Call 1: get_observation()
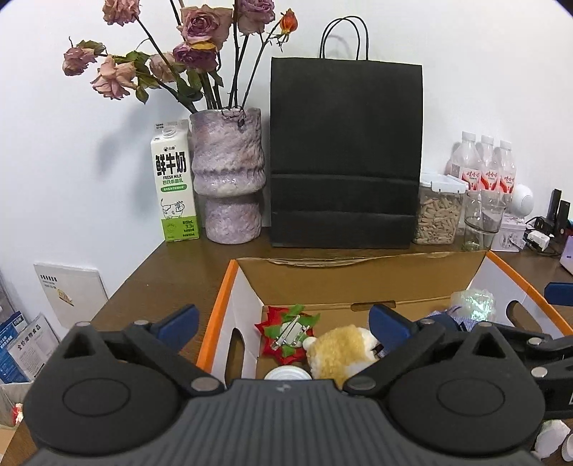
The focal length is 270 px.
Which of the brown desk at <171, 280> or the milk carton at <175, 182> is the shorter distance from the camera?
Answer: The brown desk.
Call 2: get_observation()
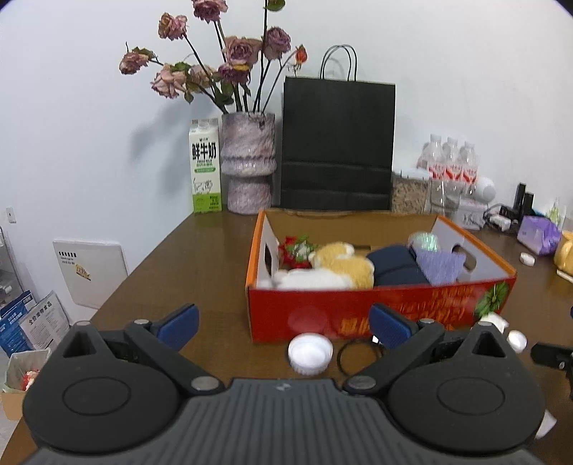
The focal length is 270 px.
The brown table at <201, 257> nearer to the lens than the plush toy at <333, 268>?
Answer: Nope.
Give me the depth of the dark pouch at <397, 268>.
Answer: 12.7 inches.
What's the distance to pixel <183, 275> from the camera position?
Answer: 15.2 inches.
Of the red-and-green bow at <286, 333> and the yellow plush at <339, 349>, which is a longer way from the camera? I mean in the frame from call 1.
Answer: The red-and-green bow.
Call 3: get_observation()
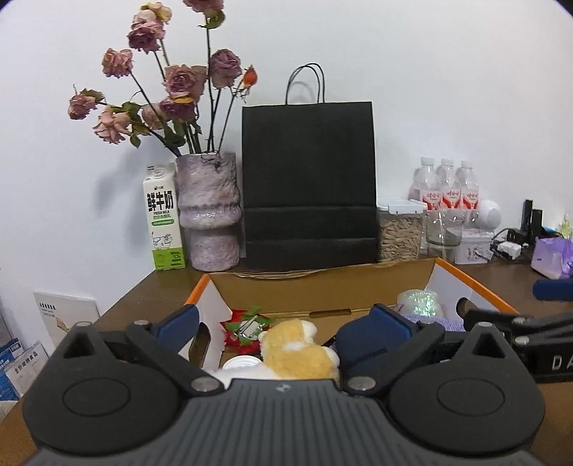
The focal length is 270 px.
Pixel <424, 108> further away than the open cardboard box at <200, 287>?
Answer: Yep.
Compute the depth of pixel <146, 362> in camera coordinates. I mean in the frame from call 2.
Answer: 2.8 inches.
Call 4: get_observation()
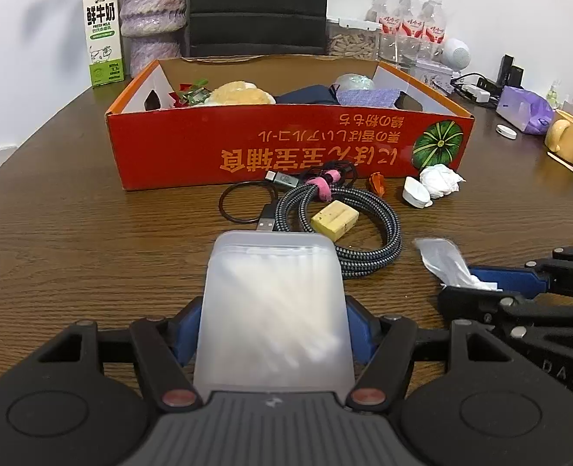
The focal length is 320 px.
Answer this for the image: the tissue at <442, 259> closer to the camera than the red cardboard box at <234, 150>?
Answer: Yep.
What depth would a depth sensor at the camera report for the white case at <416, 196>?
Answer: 10.2 inches.
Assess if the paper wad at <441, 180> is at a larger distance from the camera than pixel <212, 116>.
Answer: Yep.
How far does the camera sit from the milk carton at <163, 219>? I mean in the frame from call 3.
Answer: 21.2 inches.
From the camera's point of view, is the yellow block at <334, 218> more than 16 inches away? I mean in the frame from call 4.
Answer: Nope.
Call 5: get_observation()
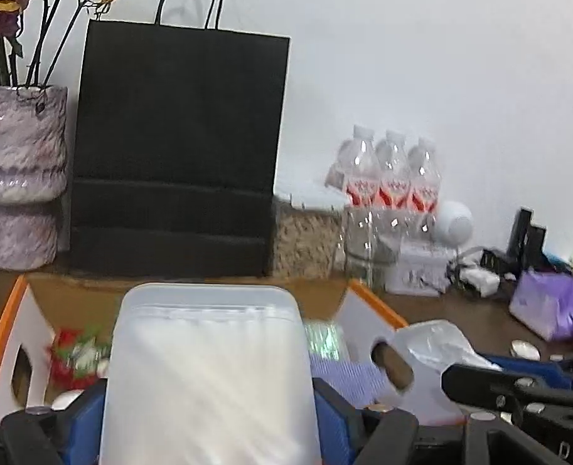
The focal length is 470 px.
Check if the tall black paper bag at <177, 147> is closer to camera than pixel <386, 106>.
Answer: Yep.
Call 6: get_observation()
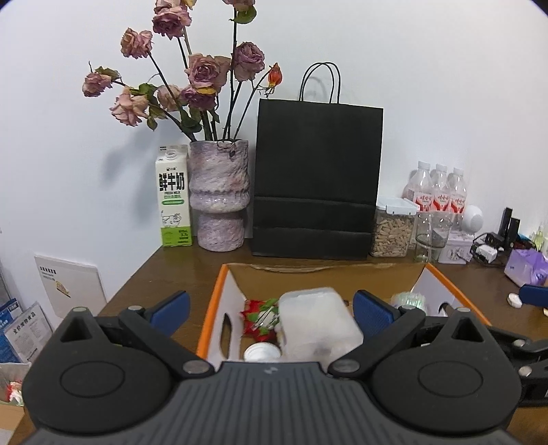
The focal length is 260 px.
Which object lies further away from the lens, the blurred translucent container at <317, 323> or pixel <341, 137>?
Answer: Pixel <341, 137>.
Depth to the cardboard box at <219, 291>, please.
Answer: 11.9 inches.
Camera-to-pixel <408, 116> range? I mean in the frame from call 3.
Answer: 21.6 inches.
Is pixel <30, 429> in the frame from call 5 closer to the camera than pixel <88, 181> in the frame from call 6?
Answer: Yep.
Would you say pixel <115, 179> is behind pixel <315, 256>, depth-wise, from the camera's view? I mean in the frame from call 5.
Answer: Nope.
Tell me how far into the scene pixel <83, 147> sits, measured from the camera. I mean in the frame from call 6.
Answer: 23.9 inches.
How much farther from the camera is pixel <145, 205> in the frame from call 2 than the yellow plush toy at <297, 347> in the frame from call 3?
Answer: 22.1 inches.
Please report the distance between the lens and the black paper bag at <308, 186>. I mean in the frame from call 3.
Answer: 19.6 inches.
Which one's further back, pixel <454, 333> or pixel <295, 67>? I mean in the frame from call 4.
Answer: Pixel <295, 67>.
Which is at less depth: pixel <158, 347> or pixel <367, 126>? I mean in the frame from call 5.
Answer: Pixel <158, 347>.
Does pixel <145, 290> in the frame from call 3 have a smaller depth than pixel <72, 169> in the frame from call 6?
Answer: Yep.
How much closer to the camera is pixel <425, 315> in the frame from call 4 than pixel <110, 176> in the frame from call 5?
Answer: 14.6 inches.
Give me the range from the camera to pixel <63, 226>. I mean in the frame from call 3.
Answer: 26.1 inches.
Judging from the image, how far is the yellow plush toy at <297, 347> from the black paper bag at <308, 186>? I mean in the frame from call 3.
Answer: 13.6 inches.
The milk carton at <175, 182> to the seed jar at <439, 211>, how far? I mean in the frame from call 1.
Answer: 19.6 inches.
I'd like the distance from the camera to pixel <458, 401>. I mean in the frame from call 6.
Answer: 1.4 inches.
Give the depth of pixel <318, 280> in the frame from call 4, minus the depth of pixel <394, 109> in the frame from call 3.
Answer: -16.0 inches.
